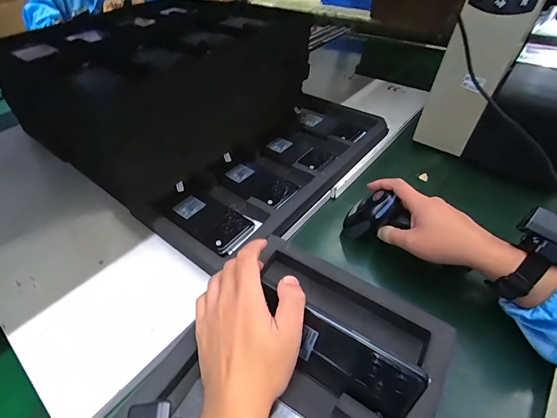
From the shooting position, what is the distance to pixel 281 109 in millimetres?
642

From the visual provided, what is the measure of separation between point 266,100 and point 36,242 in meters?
0.458

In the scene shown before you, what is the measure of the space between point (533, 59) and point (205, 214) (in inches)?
19.85

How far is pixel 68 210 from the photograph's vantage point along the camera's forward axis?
49.8cm

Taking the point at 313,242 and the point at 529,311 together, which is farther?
the point at 313,242

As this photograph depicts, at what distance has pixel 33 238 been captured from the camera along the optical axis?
451mm

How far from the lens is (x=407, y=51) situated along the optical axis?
0.912m

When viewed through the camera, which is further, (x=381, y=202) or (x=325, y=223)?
(x=325, y=223)

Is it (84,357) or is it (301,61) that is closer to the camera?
(84,357)

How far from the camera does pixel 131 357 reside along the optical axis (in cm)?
33.4

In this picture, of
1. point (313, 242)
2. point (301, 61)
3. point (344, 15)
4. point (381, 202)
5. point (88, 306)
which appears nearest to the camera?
point (88, 306)

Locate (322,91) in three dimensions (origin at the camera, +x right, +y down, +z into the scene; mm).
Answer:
(120, -332, 917)

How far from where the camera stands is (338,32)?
1027mm

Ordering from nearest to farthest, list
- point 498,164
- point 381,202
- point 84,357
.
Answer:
point 84,357 < point 381,202 < point 498,164

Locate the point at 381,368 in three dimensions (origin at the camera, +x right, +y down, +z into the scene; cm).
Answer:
(8.2, 13.0, 27.1)

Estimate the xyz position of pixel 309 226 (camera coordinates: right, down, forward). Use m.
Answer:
(0.067, 0.040, 0.742)

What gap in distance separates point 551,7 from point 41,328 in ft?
2.436

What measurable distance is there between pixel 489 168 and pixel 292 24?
0.443 meters

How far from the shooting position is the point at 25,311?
0.364 meters

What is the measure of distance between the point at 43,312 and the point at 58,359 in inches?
2.92

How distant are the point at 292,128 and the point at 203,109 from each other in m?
0.191

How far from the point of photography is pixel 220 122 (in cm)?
56.2

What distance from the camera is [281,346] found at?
26.9 cm
